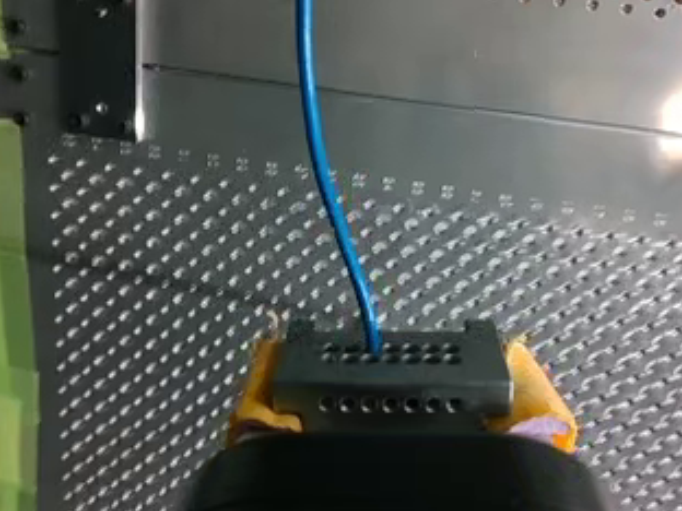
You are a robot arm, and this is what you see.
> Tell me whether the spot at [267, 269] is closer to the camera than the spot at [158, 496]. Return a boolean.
True
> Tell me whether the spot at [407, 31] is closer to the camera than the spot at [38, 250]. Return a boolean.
True
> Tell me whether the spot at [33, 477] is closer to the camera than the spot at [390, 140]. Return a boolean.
False
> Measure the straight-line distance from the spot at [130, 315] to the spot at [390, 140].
23.2 centimetres.
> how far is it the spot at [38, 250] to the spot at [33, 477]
19.8 centimetres.
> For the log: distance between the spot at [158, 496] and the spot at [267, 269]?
22.1 centimetres.
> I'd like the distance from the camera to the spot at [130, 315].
49.7 centimetres.
